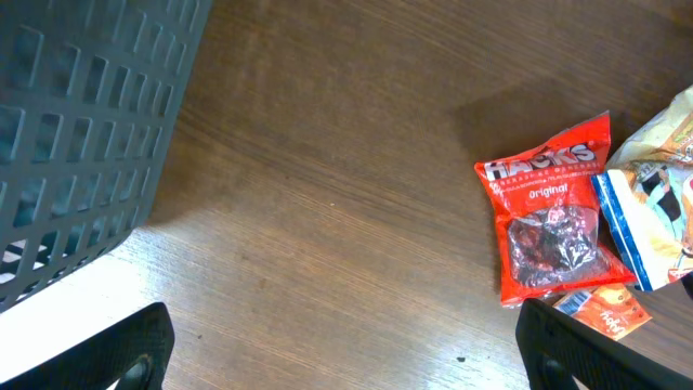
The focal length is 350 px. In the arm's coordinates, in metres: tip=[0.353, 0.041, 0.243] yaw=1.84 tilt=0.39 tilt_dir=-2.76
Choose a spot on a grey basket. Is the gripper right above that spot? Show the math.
Grey basket: at (97, 54)
Going straight down, the gripper lands at: (358, 212)
Error right in the picture: about -0.146 m
Error up in the picture: about 0.103 m
Picture right, in the arm's axes = (cos(yaw), sin(yaw)) = (cos(1.84), sin(1.84)) = (-0.266, 0.964)
Picture up, in the arm's axes = (-sin(yaw), cos(yaw)) = (-0.964, -0.266)
Move = error right * picture right + error up * picture up = -0.146 * (-0.266, 0.964) + 0.103 * (-0.964, -0.266) = (-0.060, -0.168) m
New position = tip + move = (0.353, 0.041) + (-0.060, -0.168) = (0.293, -0.127) m
Distance to move = sqrt((-0.060)^2 + (-0.168)^2) = 0.178 m
Lined up (within 0.02 m)? 0.178 >= 0.02, so no
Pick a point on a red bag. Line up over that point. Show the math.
Red bag: at (545, 202)
Going straight down, the gripper lands at: (358, 212)
Error right in the picture: about 0.161 m
Error up in the picture: about 0.016 m
Picture right, in the arm's axes = (cos(yaw), sin(yaw)) = (cos(1.84), sin(1.84)) = (-0.266, 0.964)
Picture up, in the arm's axes = (-sin(yaw), cos(yaw)) = (-0.964, -0.266)
Move = error right * picture right + error up * picture up = 0.161 * (-0.266, 0.964) + 0.016 * (-0.964, -0.266) = (-0.058, 0.151) m
New position = tip + move = (0.353, 0.041) + (-0.058, 0.151) = (0.295, 0.192) m
Distance to move = sqrt((-0.058)^2 + 0.151^2) = 0.162 m
Lined up to begin with (within 0.02 m)? 0.162 >= 0.02, so no
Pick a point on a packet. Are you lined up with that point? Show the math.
Packet: at (643, 187)
Going straight down, the gripper lands at: (358, 212)
Error right in the picture: about 0.233 m
Error up in the picture: about 0.029 m
Picture right, in the arm's axes = (cos(yaw), sin(yaw)) = (cos(1.84), sin(1.84)) = (-0.266, 0.964)
Picture up, in the arm's axes = (-sin(yaw), cos(yaw)) = (-0.964, -0.266)
Move = error right * picture right + error up * picture up = 0.233 * (-0.266, 0.964) + 0.029 * (-0.964, -0.266) = (-0.090, 0.217) m
New position = tip + move = (0.353, 0.041) + (-0.090, 0.217) = (0.263, 0.258) m
Distance to move = sqrt((-0.090)^2 + 0.217^2) = 0.235 m
Lined up (within 0.02 m)? 0.235 >= 0.02, so no
